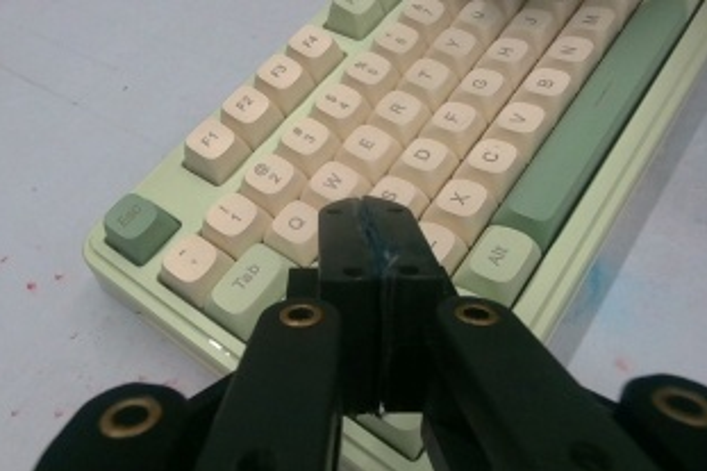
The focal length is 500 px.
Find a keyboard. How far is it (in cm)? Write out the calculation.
Pixel: (480, 110)
Edges: (116, 204), (656, 146)
Apparent span = √((656 − 116)² + (204 − 146)²) = 543 px
True span ≈ 17.5 cm
Depth = focal length × true span ÷ apparent span = 500 × 17.5 ÷ 543 = 16.1 cm
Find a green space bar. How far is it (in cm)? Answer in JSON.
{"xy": [539, 201], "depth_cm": 14.5}
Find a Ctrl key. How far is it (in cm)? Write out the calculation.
Pixel: (142, 226)
Edges: (112, 210), (160, 245)
Apparent span = √((160 − 112)² + (245 − 210)²) = 59 px
True span ≈ 1.9 cm
Depth = focal length × true span ÷ apparent span = 500 × 1.9 ÷ 59 = 16.1 cm
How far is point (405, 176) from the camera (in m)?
0.157
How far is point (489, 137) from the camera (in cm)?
16.3
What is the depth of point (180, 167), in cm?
17.7
